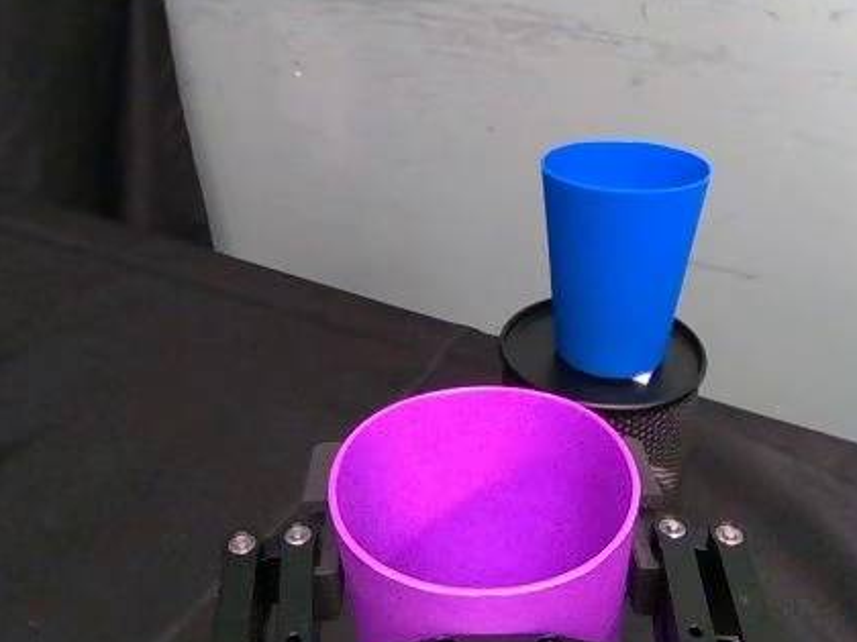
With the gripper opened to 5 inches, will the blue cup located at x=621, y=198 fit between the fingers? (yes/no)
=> yes
